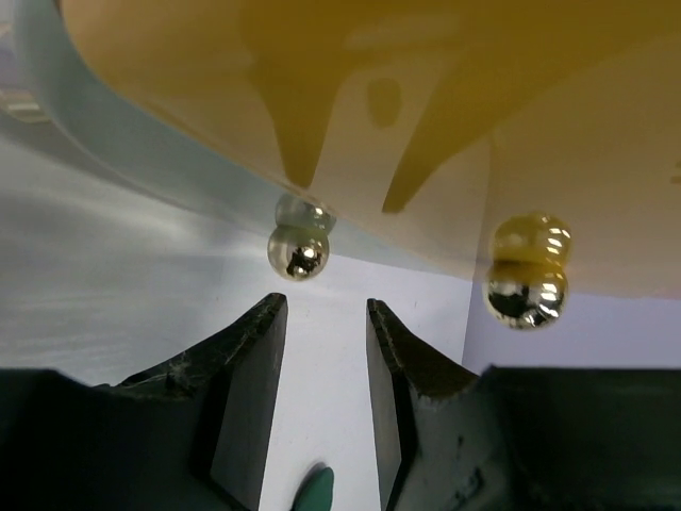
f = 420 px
<question>Planning a pinch grasp: is the shiny round knob @ column 296, row 250 narrower than the 0.011 m finger gap? Answer yes or no.</question>
<answer>no</answer>
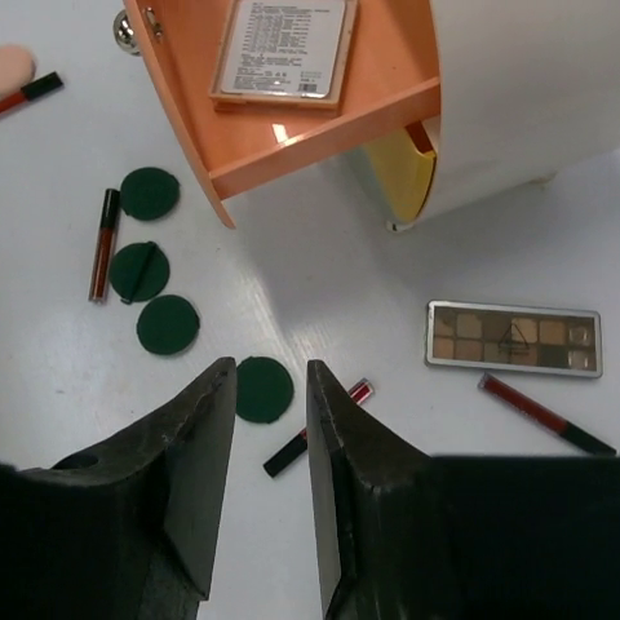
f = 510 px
<question>Planning a pinch grasp: is the brown rectangular palette narrower than the 0.04 m finger gap? Answer yes or no.</question>
<answer>no</answer>
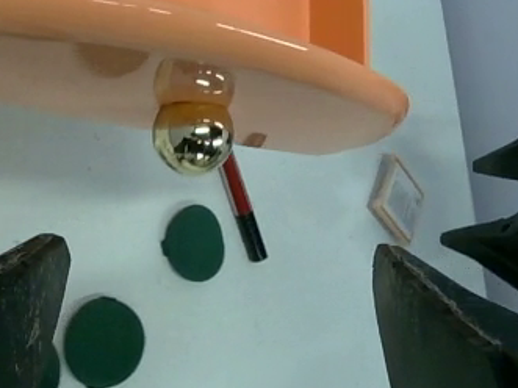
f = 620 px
<question>Planning a pinch grasp: is the gold knob @ column 194, row 133 narrower than the 0.05 m finger gap? Answer yes or no.</question>
<answer>yes</answer>
